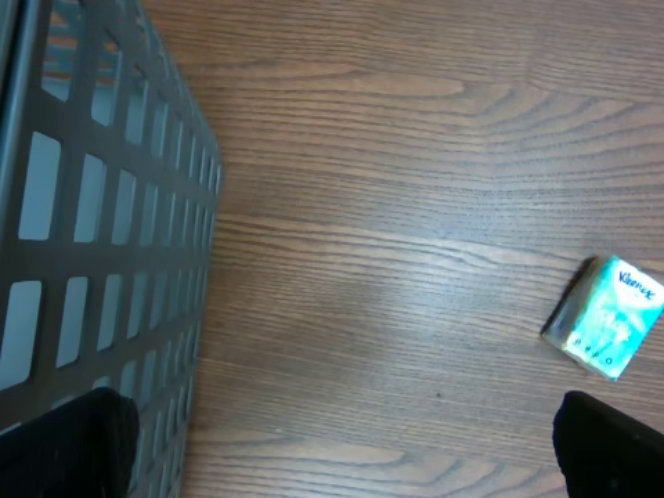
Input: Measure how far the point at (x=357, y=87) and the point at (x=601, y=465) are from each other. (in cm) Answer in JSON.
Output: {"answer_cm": 31.3}
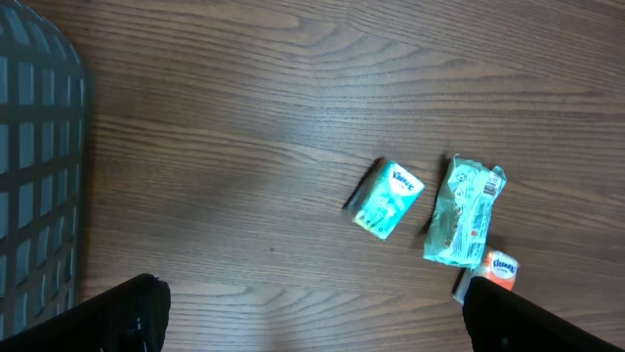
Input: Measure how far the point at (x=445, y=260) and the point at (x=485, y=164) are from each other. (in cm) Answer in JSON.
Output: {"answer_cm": 12.4}
